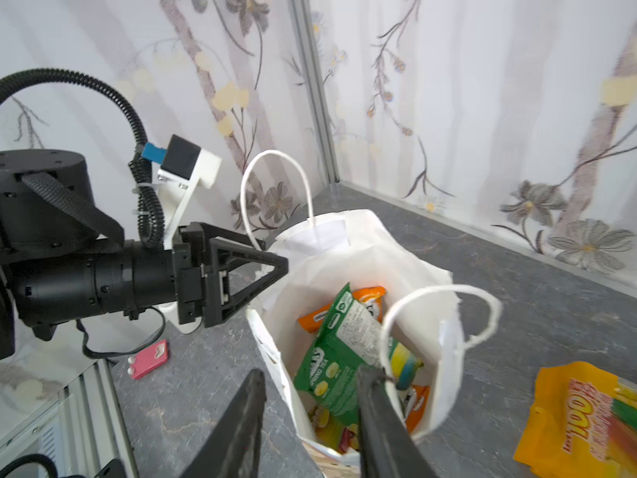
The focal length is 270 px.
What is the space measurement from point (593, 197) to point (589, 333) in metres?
0.201

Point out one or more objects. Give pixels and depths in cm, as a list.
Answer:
- green packet (342, 351): 34.5 cm

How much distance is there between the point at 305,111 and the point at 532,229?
1.868 ft

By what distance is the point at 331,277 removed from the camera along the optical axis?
14.94 inches

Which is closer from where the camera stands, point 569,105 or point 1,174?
point 1,174

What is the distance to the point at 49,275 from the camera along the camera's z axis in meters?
0.196

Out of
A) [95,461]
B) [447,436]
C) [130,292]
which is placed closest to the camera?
[130,292]

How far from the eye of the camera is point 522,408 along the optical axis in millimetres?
385

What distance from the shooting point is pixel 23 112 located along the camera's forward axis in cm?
36.9

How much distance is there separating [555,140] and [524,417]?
38.9cm

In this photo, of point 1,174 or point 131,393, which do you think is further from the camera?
point 131,393

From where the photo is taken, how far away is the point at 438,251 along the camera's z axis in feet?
1.911

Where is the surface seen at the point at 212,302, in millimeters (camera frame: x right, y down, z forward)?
(-87, 49, 220)

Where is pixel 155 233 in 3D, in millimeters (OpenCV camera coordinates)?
(-136, -5, 220)

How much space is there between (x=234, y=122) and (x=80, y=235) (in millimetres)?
468

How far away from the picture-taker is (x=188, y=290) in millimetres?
219

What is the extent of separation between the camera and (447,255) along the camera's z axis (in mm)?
572

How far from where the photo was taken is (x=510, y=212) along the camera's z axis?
55.4 centimetres
